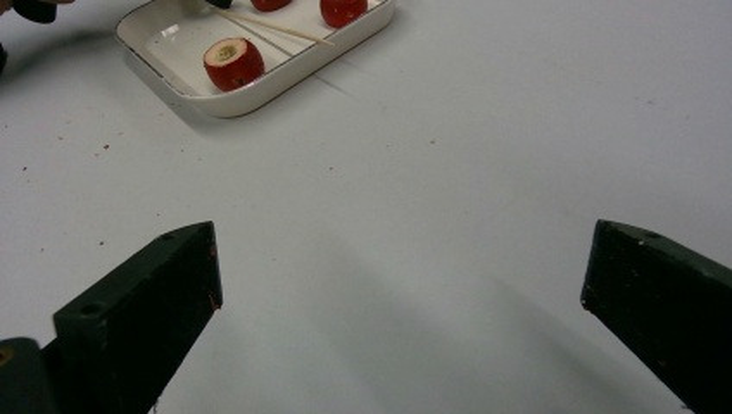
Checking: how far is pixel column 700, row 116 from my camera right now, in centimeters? 15.5 centimeters
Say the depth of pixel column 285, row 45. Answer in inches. 9.0 inches
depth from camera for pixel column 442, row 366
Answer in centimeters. 11.2 centimeters
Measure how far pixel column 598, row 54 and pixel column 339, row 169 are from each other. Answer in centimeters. 14.4 centimeters
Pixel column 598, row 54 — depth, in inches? 7.4 inches
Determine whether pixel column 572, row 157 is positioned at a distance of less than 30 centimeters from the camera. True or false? true
